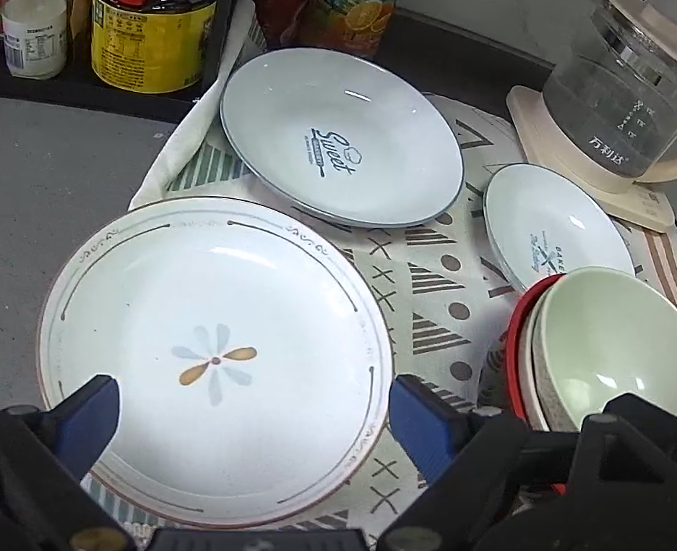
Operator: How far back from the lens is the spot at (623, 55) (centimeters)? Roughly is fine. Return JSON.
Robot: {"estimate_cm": 42}
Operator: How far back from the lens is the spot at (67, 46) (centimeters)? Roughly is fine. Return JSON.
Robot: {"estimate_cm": 38}
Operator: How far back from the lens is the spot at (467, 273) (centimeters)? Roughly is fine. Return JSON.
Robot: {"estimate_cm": 42}
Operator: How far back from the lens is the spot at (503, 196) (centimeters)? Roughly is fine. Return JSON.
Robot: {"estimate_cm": 45}
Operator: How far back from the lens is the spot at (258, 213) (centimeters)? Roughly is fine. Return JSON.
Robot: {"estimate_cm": 34}
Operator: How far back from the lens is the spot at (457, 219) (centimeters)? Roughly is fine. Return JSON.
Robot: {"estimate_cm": 45}
